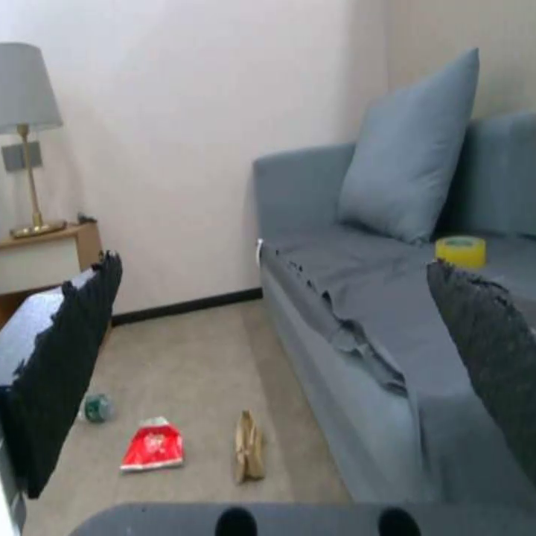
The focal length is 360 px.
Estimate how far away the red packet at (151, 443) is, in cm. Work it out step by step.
Actual size ≈ 14.9 cm
Endpoints: (129, 446), (182, 439)
Apparent size = sqrt((182 - 129)^2 + (446 - 439)^2) = 53 px
Distance from the camera = focal length * actual size / apparent size = 360 * 14.9 / 53 = 101.2 cm
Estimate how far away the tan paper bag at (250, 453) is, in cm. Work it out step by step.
Actual size ≈ 16.6 cm
Endpoints: (250, 412), (250, 478)
Apparent size = 478 - 412 = 66 px
Distance from the camera = focal length * actual size / apparent size = 360 * 16.6 / 66 = 90.5 cm
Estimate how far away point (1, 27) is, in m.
1.70
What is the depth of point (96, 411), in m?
1.17
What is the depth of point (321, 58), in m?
1.86
